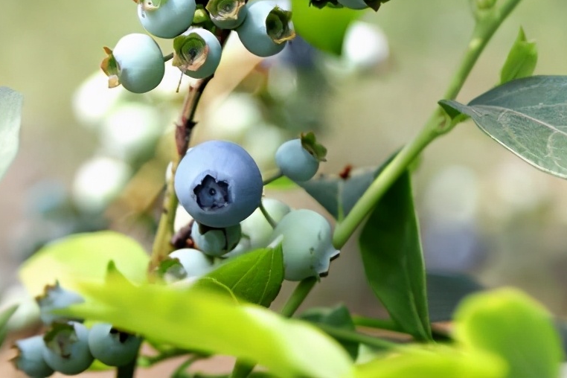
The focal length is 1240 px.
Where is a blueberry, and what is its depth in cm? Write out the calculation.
Pixel: (219, 184)
Opposite edges: (184, 156), (253, 210)
Apparent size = sqrt((253 - 184)^2 + (210 - 156)^2) = 88 px
Actual size ≈ 1.5 cm
Depth = focal length * actual size / apparent size = 1240 * 1.5 / 88 = 21.1 cm
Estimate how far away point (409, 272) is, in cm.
23.8
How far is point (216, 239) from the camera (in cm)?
21.8
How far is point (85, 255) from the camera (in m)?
0.263
